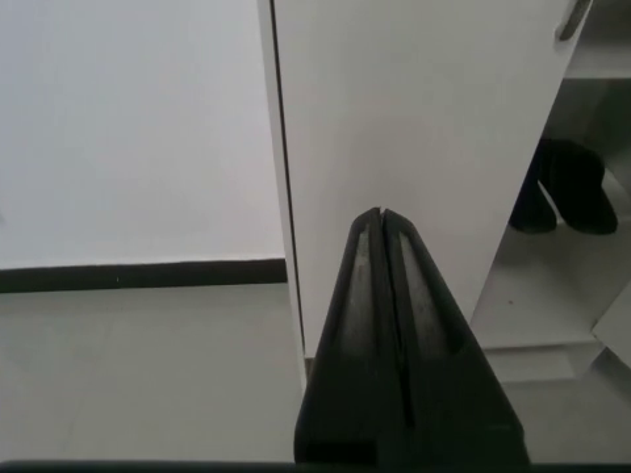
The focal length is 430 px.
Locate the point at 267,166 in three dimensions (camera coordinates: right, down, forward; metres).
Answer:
(-0.089, -0.132, 0.816)

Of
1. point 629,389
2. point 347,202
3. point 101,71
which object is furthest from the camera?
point 629,389

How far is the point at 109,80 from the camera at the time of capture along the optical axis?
71.2 centimetres

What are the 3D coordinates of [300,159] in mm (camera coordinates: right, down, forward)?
(-15, -79, 444)

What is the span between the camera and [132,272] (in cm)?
101.1

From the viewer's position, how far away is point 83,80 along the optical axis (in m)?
0.713

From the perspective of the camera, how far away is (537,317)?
784 millimetres

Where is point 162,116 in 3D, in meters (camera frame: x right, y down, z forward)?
(-0.260, -0.205, 0.754)

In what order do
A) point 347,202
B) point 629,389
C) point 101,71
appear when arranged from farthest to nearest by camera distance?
point 629,389, point 101,71, point 347,202

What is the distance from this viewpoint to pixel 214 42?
668 mm

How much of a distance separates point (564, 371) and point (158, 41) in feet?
3.162

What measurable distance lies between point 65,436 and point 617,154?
111.9 centimetres

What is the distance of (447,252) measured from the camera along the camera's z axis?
1.838 ft

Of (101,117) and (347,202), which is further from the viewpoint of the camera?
(101,117)

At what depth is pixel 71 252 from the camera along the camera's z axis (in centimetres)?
97.7

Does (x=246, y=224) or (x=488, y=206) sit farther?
(x=246, y=224)

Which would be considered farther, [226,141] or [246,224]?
[246,224]

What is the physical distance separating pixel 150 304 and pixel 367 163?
0.752 metres

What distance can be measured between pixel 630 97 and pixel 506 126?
40.9cm

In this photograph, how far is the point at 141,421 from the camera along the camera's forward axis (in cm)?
84.0

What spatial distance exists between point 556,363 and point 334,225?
2.144 ft

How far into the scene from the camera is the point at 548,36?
0.365m

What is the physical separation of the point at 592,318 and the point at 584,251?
0.427ft
